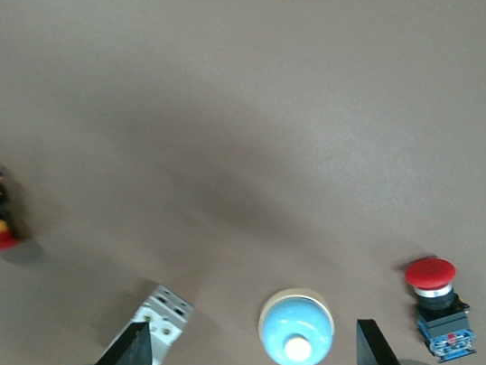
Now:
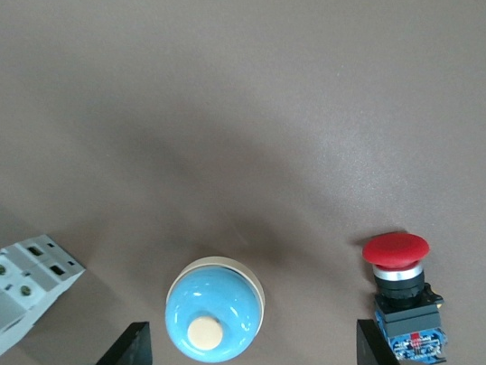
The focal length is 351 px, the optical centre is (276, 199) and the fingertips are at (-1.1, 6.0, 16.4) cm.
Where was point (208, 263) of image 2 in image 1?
[287, 295]
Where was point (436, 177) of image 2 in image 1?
[456, 213]
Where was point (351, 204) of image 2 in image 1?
[390, 239]
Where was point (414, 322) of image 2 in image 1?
[449, 325]
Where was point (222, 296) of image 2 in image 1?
[303, 320]
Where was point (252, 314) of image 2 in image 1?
[327, 330]
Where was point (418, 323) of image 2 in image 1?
[452, 326]
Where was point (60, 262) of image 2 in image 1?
[178, 305]
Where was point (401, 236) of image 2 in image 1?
[433, 262]
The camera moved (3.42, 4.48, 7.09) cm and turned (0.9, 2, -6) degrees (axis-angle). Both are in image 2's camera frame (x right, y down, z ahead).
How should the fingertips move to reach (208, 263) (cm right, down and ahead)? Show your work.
Match in image 1: (287, 295)
Lens distortion: small
With the camera's turn undone = (287, 295) rotated by (-0.9, -2, 6) degrees = (264, 301)
Disparity in x = 264 − 208 = 56 px
Pixels from centre = 264 − 276 = -12 px
Depth = (focal length × move right − pixels from centre × move ahead) / disparity = (351 × 3.42 − (-12) × 7.09) / 56 = (1200.42 − (-85.08)) / 56 = 1285.5 / 56 = 23.0 cm
Right of the camera = (x − centre x) × depth / focal length = (208 − 276) × 23.0 / 351 = -4.5 cm
Down from the camera = (y − centre y) × depth / focal length = (263 − 199) × 23.0 / 351 = 4.2 cm
From the fingertips = (right, down, depth) − fingertips = (-4.5, 4.2, 23.0) − (-1.1, 6.0, 16.4) = (-3.4, -1.8, 6.6) cm
Between the fingers? no
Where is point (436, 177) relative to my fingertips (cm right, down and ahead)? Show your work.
Match in image 1: (456, 213)
Lens distortion: small
With the camera's turn undone = (456, 213) rotated by (-0.9, -2, 6) degrees = (438, 236)
Disparity in y = 236 − 177 = 59 px
Pixels from centre = 236 − 199 = 37 px
Depth = (focal length × move down − pixels from centre × move ahead) / disparity = (351 × 4.48 − 37 × 7.09) / 59 = (1572.48 − 262.33) / 59 = 1310.15 / 59 = 22.2 cm
Right of the camera = (x − centre x) × depth / focal length = (436 − 276) × 22.2 / 351 = 10.1 cm
Down from the camera = (y − centre y) × depth / focal length = (177 − 199) × 22.2 / 351 = -1.4 cm
From the fingertips = (right, down, depth) − fingertips = (10.1, -1.4, 22.2) − (-1.1, 6.0, 16.4) = (11.2, -7.4, 5.8) cm
Between the fingers? no
